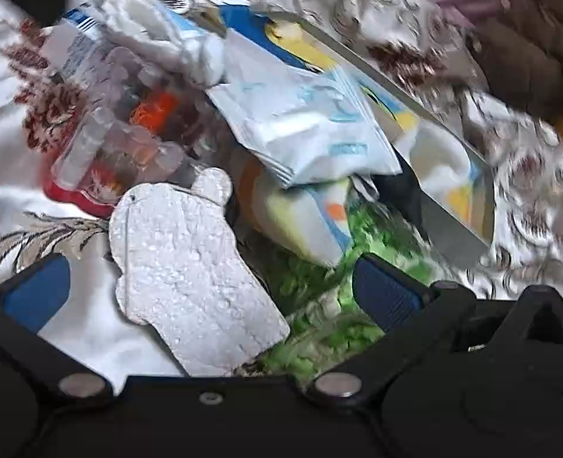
How far is the spot at column 285, row 360 from me, looking through this camera?
=> Around 219mm.
When you look at this photo, can you tell me which of the two, the spot at column 489, row 6 or the spot at column 235, row 405, is positioned farther away from the camera that took it?
=> It would be the spot at column 489, row 6.
Along the viewing direction, how far away is the spot at column 499, row 16?
=> Around 828mm.
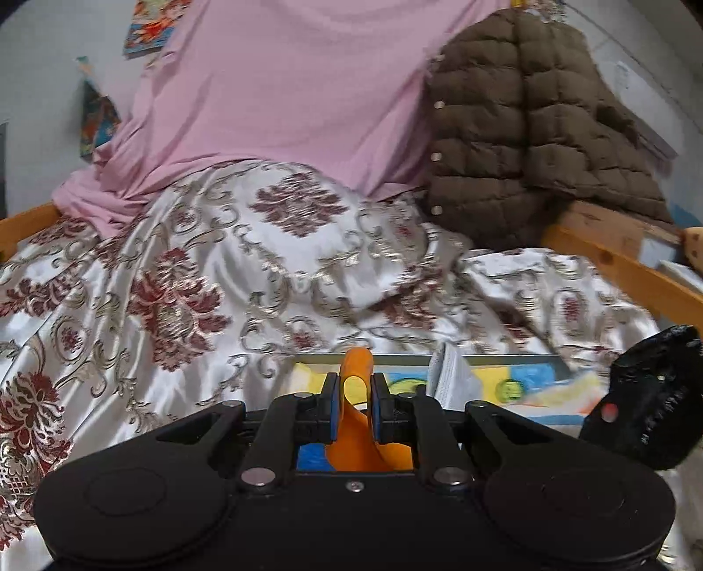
How far is the spot at column 419, row 205 from me, looking through this camera?
=> Around 880mm.
When you look at this photo, can you tell me which of the two, the spot at column 297, row 97 or the spot at column 543, row 330, is positioned farther away from the camera that took it?
=> It would be the spot at column 297, row 97.
Along the viewing direction, how far away is the spot at column 383, row 286?
=> Around 520mm.
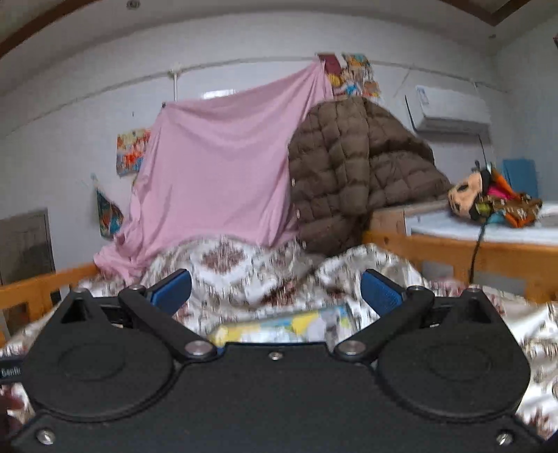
How far is the spot at column 157, row 244 from me, looking through this camera?
=> Around 1165mm.
When you look at this photo, can you tell me which of the two, the spot at column 187, row 155 or the spot at column 145, row 292, is positioned farther away from the camera that took it?
=> It would be the spot at column 187, row 155.
Along the viewing direction, how far away is the spot at column 469, row 104?
=> Around 1709mm.
